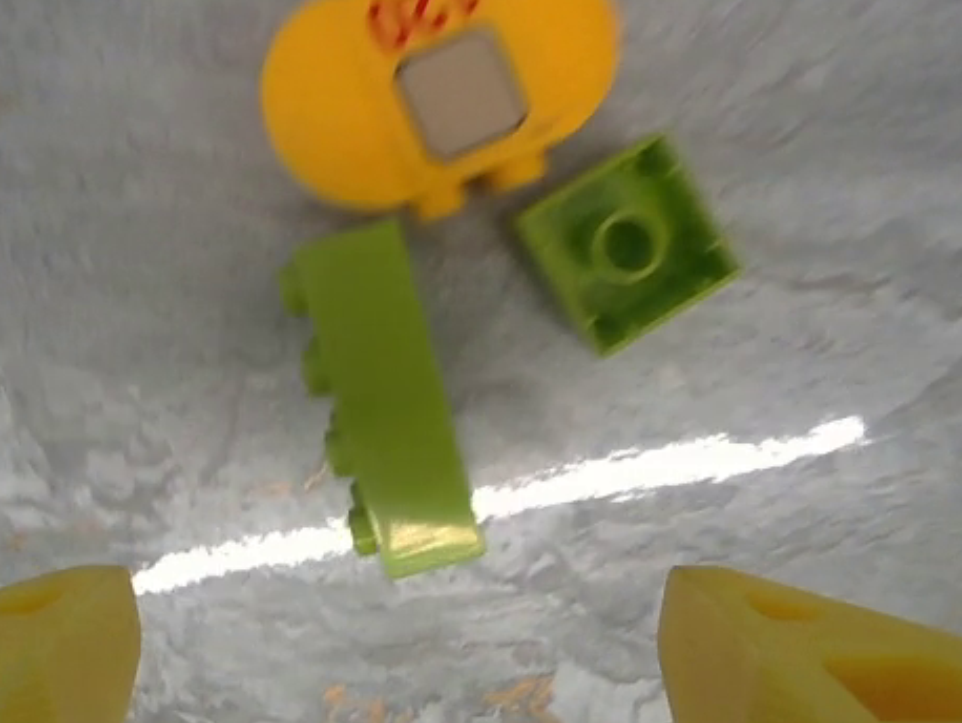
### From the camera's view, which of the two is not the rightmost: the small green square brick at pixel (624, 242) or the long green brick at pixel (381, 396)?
the long green brick

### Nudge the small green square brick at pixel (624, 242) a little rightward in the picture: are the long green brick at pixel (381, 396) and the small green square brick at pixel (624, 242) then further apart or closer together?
further apart

